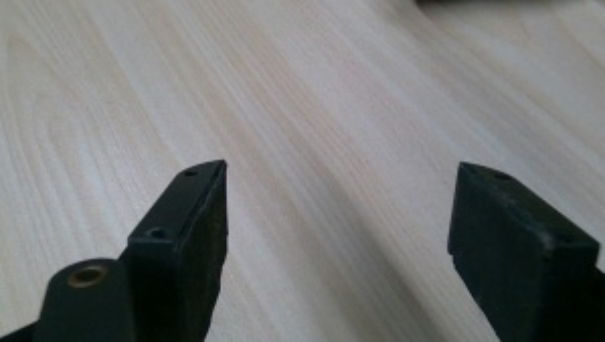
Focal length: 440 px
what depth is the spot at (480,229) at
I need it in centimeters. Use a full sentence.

The depth of the spot at (480,229) is 8.9cm.

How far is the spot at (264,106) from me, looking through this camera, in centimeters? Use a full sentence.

Along the camera's viewing axis, the spot at (264,106) is 17.0cm out.

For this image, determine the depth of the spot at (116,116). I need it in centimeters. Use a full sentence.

The range from the camera to the spot at (116,116) is 17.9cm.

